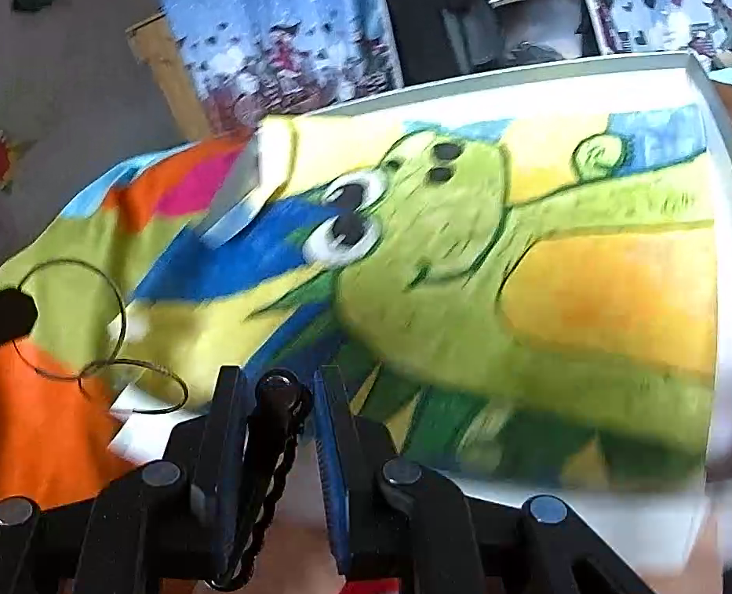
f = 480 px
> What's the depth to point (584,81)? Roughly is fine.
Depth: 10 in.
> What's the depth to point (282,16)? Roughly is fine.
Depth: 38 in.
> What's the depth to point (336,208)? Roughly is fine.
Depth: 13 in.
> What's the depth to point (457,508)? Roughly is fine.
Depth: 3 in.
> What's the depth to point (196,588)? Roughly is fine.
Depth: 9 in.
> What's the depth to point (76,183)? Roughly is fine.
Depth: 74 in.
